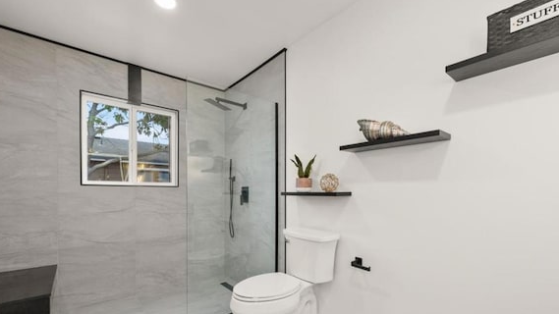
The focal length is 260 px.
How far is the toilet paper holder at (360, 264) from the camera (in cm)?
176.1
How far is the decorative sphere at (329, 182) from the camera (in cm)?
185.0
